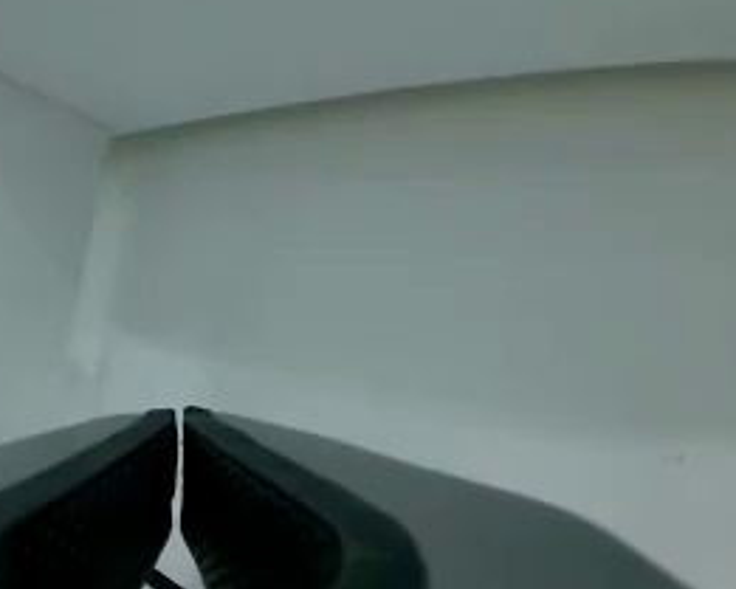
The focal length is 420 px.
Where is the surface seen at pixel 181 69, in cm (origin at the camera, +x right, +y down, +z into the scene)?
(-13.0, -16.8, 26.6)

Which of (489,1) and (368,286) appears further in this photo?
(368,286)

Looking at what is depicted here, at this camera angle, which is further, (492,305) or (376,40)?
(492,305)

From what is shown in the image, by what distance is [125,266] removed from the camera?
0.414 m

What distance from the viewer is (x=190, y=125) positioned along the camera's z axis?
39.7cm

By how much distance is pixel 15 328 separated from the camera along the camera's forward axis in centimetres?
30.0

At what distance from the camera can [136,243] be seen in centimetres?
41.1

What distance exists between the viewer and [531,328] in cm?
28.5

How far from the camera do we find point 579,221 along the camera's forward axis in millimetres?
276

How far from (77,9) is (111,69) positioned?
0.081m

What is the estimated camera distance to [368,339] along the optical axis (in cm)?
32.2

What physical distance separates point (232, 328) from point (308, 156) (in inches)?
6.41

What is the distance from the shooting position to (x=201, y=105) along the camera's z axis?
33.0 centimetres

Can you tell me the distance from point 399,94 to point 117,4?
0.716ft

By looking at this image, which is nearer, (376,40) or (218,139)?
(376,40)

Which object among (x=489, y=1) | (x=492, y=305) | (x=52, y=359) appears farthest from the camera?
(x=52, y=359)

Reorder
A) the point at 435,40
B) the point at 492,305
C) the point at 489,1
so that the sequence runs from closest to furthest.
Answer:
the point at 489,1 < the point at 435,40 < the point at 492,305

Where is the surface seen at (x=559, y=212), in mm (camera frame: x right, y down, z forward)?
(123, -46, 280)

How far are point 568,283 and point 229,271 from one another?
260 millimetres

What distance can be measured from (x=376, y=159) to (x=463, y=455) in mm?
214

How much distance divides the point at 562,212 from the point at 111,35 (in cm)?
32.0

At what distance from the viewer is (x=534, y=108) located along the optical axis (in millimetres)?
284

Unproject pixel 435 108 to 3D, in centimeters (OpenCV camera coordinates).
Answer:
(5.6, -13.2, 30.9)
